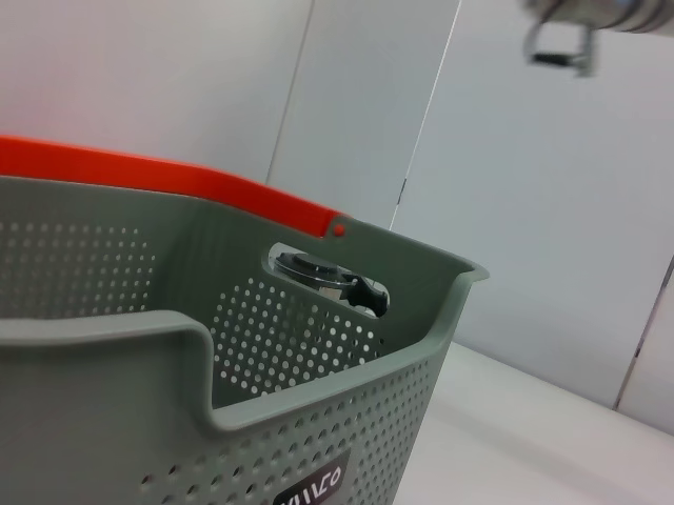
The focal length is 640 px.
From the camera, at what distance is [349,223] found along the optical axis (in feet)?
1.55

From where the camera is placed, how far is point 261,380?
1.655 feet

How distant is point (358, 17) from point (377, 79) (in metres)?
0.10

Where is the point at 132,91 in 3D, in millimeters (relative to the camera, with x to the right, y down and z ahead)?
(-148, -125, 484)

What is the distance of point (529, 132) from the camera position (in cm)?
91.6

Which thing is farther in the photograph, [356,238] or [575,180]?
[575,180]

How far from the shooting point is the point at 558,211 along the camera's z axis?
2.959ft

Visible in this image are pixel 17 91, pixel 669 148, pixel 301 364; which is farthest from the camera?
pixel 669 148

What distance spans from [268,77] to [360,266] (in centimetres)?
24.6

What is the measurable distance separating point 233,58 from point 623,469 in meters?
0.57

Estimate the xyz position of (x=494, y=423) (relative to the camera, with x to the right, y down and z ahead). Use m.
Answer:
(0.177, 0.180, 0.696)

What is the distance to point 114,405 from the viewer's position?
163 millimetres

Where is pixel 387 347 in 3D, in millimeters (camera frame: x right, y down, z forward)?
(40, 64, 450)

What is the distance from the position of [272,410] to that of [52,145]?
27.4cm

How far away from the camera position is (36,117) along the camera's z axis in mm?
430

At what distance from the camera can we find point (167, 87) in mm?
511

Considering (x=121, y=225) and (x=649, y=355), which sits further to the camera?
(x=649, y=355)

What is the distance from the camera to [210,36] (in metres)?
0.53

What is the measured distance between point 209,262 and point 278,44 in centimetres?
23.2

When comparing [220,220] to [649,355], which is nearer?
[220,220]

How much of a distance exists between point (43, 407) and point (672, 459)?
779mm

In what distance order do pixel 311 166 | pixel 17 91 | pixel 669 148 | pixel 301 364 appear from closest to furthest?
pixel 17 91
pixel 301 364
pixel 311 166
pixel 669 148

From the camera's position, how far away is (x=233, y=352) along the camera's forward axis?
20.27 inches
